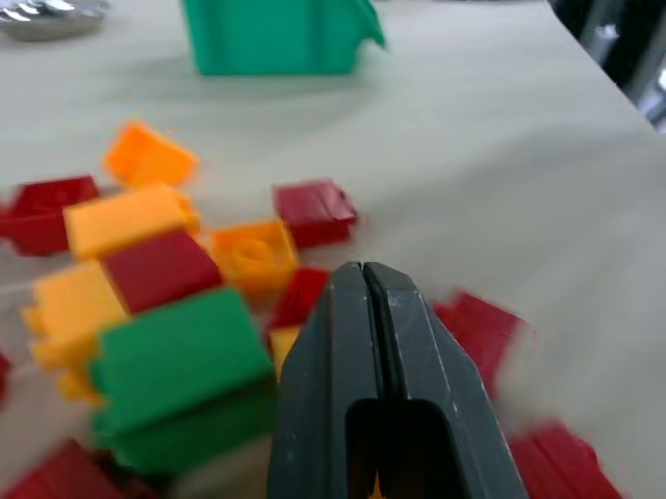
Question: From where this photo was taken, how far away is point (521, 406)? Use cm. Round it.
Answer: 13

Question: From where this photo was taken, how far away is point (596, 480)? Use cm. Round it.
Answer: 10

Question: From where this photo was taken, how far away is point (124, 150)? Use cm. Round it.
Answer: 22

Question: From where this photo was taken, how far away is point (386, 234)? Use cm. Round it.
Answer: 20

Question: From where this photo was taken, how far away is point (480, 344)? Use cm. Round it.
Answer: 13

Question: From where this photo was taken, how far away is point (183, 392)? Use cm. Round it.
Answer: 10

